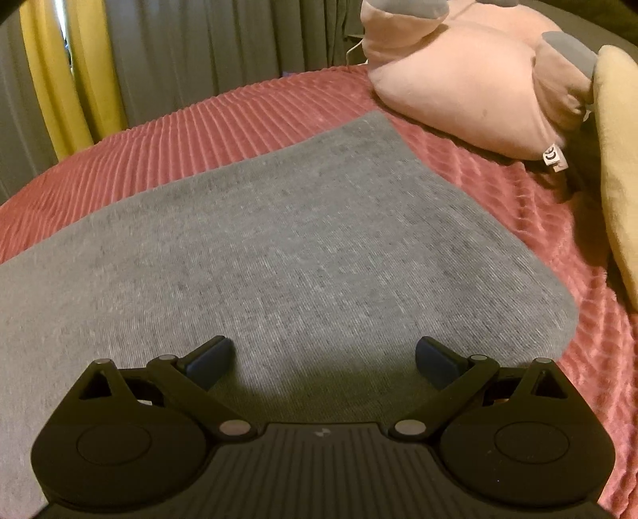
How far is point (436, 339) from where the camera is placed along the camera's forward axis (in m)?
0.14

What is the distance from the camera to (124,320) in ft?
0.47

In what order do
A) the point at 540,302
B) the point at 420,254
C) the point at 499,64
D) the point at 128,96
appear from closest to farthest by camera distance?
the point at 540,302 < the point at 420,254 < the point at 499,64 < the point at 128,96

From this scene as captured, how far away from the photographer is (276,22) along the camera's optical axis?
0.89 metres

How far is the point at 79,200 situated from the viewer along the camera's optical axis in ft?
0.80

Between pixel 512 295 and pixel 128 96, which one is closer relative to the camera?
pixel 512 295

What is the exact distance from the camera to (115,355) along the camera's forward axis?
13.0 centimetres

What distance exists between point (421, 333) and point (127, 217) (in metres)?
0.23

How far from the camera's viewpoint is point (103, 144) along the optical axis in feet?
1.14

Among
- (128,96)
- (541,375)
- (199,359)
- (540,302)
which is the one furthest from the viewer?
(128,96)

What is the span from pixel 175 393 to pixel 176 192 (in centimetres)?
19.8

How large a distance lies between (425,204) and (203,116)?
0.33 m

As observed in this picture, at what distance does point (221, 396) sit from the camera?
0.12m

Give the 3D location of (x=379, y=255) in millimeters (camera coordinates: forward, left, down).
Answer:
(173, -32, -10)

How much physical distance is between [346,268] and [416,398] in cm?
8.0

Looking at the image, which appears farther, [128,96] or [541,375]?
[128,96]

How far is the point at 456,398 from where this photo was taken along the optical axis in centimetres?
6.7

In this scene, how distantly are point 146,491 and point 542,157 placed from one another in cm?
37.1

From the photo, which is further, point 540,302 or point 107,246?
point 107,246

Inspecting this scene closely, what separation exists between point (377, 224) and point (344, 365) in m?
0.10

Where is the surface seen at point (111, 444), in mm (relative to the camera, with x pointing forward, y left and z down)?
(42, 44, 35)

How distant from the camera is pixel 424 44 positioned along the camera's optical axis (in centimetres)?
24.5

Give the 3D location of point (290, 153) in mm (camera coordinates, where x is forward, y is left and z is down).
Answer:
(245, 29, -103)
